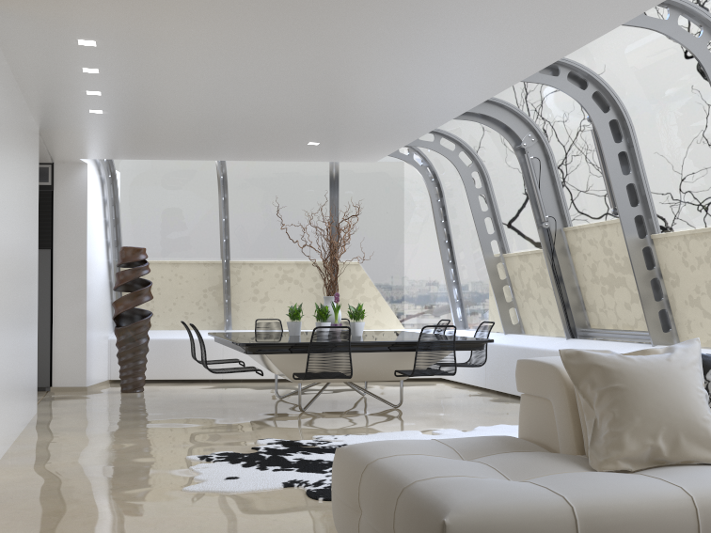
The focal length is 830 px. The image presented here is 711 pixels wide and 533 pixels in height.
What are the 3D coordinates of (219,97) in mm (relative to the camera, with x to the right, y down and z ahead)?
(-1174, -1465, 7342)

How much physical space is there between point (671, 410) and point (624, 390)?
0.19 metres

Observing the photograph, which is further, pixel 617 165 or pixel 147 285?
pixel 147 285

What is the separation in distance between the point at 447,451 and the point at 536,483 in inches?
28.4

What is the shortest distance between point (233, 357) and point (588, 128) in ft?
19.8

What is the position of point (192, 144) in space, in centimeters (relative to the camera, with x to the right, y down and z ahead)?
(-183, -137, 950)

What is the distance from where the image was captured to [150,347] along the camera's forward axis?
1174 centimetres

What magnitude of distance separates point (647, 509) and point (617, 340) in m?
5.96

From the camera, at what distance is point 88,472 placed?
18.2 ft

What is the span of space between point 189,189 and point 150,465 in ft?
21.7

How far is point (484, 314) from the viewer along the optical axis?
1161 centimetres

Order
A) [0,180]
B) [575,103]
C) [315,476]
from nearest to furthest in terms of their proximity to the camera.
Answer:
[315,476] < [0,180] < [575,103]

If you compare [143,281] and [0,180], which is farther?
[143,281]

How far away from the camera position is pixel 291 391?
10.6m

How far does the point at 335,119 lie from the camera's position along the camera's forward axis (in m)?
8.18

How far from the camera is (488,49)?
5.88m

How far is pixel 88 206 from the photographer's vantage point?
1090cm

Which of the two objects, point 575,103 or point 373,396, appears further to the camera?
point 373,396

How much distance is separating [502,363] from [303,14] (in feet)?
18.9

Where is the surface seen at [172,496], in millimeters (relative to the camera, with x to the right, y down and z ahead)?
(-1048, 1323, 4806)

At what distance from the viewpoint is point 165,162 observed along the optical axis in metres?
11.6

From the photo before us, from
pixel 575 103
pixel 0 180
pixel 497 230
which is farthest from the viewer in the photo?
pixel 497 230

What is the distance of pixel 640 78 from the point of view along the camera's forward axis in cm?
694
